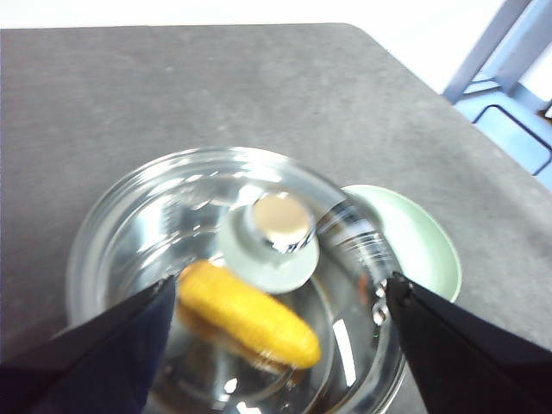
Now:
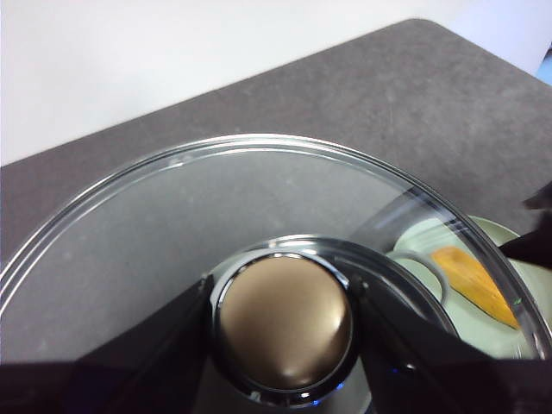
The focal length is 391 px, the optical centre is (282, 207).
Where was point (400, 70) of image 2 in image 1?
[334, 61]
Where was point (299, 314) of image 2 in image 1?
moved
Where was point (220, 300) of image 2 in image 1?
moved
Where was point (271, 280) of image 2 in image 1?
moved
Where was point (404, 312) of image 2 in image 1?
on the gripper
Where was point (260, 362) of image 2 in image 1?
moved
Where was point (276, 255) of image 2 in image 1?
moved
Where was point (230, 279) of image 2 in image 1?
moved
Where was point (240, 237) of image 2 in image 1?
hidden
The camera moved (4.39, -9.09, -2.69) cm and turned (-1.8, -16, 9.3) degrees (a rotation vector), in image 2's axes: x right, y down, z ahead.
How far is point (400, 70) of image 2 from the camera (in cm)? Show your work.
In image 1: (334, 61)
Lens distortion: small
Corrected for the turn = (334, 61) rotated by (1.8, 16, -9.3) degrees = (425, 19)
Parallax in y = 19 - 70 = -51 px
Pixels from centre = 19 - 207 = -188 px
Depth = (focal length * move down - pixels from centre * move ahead) / parallax = (391 * (-9.09) - (-188) * (-2.69)) / (-51) = (-3554.19 - 505.72) / (-51) = -4059.91 / (-51) = 79.6 cm
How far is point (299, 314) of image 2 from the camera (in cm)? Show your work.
In image 1: it moved, so can't triangulate
Depth ~ 10.3 cm
